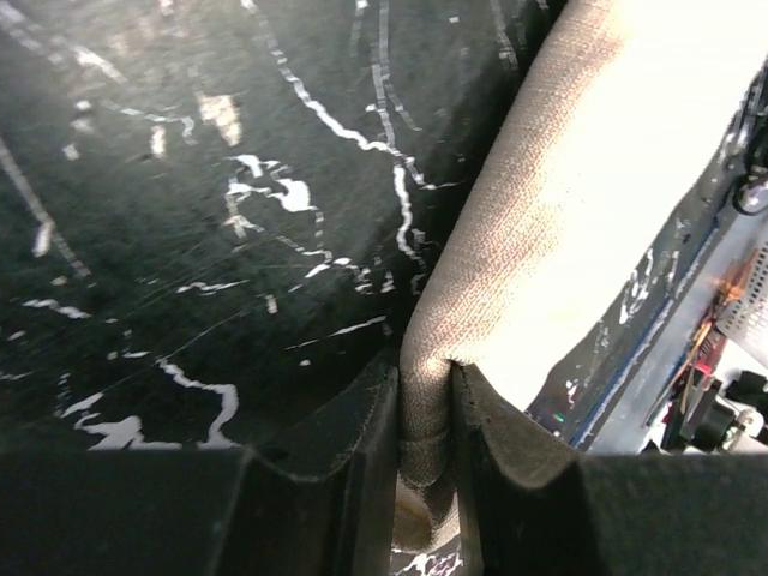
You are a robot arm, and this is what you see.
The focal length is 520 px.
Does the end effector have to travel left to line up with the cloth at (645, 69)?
No.
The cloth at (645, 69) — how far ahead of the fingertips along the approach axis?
1.8 inches.
